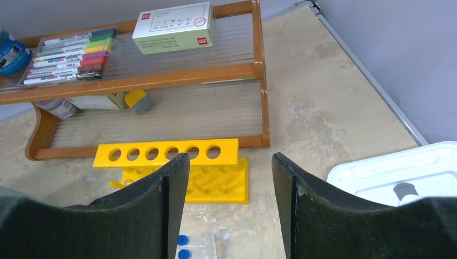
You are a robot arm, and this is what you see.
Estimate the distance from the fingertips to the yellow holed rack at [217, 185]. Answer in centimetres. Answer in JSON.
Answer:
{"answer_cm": 25}
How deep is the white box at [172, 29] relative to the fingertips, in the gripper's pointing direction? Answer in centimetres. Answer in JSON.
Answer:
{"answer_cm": 22}
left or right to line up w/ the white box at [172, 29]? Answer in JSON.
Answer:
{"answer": "left"}
